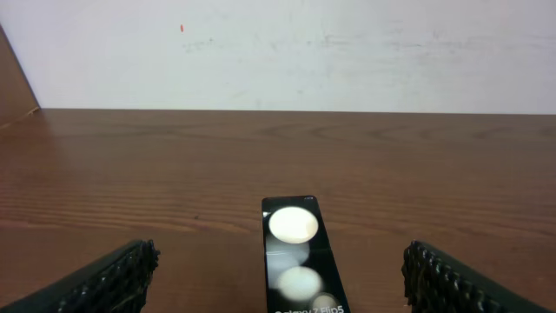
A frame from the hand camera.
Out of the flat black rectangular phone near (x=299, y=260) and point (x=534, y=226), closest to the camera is the flat black rectangular phone near (x=299, y=260).
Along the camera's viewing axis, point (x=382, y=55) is 55 centimetres out.
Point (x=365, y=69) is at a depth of 57 centimetres.
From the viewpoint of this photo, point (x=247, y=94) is 60 centimetres away.
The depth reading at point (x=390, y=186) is 39 centimetres.
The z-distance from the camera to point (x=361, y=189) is 39 centimetres.
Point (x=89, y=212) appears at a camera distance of 35 centimetres.
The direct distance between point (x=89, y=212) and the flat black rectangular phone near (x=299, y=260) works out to 27 centimetres.
